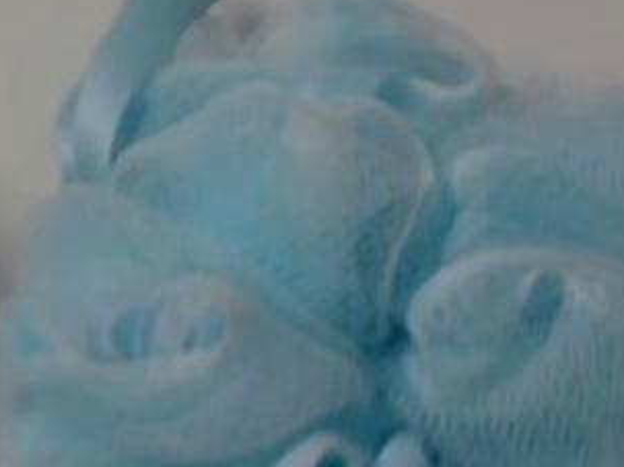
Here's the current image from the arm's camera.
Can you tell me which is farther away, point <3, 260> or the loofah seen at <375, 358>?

point <3, 260>

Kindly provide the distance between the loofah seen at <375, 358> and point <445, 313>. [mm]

12 mm

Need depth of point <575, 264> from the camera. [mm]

180 mm

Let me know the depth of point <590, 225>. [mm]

182 mm

